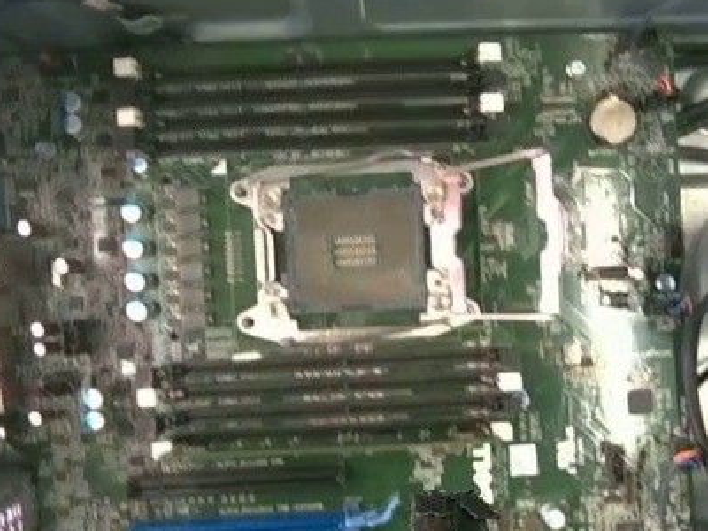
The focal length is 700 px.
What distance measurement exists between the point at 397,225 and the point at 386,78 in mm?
63

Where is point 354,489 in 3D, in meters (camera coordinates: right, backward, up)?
(0.001, -0.298, -0.097)

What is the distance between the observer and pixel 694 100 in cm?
31.1

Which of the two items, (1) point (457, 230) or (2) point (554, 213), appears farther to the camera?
(1) point (457, 230)

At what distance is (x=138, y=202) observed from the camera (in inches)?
12.00

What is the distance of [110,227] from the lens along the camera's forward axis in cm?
30.7

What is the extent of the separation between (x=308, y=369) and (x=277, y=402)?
0.020m

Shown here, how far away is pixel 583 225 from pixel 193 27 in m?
0.183

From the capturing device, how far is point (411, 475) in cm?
29.7

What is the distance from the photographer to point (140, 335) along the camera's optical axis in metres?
0.304

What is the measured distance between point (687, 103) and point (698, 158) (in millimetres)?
26

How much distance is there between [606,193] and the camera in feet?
0.971

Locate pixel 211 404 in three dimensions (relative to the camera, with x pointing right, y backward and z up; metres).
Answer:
(-0.060, -0.300, -0.059)

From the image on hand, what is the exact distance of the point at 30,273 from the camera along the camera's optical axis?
0.305 m

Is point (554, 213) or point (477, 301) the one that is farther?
point (477, 301)

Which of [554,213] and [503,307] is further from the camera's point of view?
[503,307]

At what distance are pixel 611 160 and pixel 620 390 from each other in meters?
0.101

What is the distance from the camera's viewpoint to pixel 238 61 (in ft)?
0.996

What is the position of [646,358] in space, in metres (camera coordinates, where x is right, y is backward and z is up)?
(0.128, -0.293, -0.041)

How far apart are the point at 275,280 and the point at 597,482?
0.165 meters

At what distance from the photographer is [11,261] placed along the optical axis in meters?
0.293
